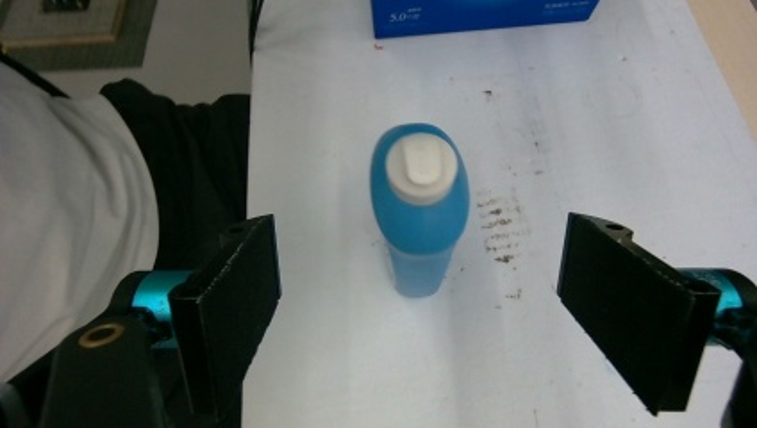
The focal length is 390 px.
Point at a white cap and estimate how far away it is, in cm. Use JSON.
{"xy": [422, 159], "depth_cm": 17.0}
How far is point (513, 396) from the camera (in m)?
0.313
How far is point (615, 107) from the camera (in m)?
0.399
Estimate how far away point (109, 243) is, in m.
0.307
